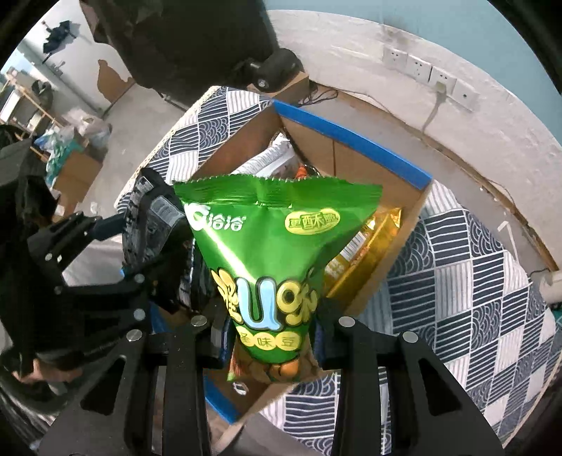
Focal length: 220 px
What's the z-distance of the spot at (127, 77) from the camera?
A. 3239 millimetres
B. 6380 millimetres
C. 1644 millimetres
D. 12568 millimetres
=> C.
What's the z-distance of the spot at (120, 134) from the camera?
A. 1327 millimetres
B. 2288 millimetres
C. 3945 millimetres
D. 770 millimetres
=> A.
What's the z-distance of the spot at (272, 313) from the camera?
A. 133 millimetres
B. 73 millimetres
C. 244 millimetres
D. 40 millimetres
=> B.
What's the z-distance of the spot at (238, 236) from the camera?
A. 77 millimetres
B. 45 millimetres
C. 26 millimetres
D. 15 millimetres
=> A.
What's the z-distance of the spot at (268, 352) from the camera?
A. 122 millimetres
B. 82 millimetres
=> B.
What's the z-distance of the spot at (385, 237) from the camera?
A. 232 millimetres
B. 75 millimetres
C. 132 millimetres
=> A.
